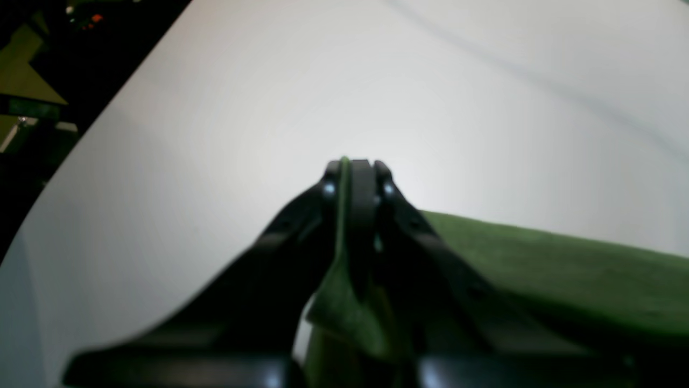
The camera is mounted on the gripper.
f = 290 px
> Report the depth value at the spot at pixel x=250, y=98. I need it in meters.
0.29 m.
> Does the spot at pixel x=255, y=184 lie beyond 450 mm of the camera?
No.
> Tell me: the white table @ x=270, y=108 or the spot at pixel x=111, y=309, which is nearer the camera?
The spot at pixel x=111, y=309.
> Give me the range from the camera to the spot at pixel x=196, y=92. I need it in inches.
12 in.
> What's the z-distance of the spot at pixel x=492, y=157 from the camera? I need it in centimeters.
23 cm.
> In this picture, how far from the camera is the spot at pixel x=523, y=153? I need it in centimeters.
23 cm.
